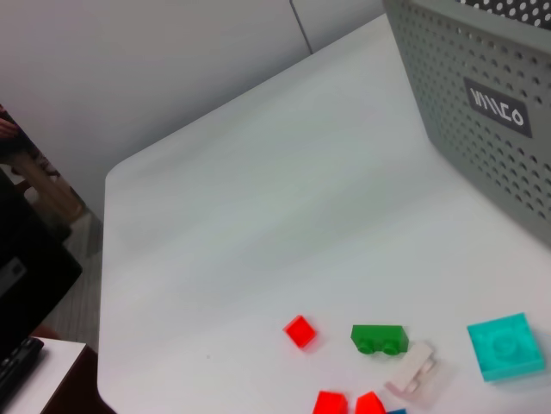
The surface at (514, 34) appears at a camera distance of two hundred nineteen millimetres.
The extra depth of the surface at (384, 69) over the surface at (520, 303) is two hundred seventy-six millimetres.
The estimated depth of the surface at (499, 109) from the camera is two hundred seventy-six millimetres.
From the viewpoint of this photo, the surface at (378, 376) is three hundred nine millimetres away.
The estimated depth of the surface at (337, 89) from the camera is five hundred ninety-six millimetres.
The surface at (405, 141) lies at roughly four hundred sixty-eight millimetres from the camera.
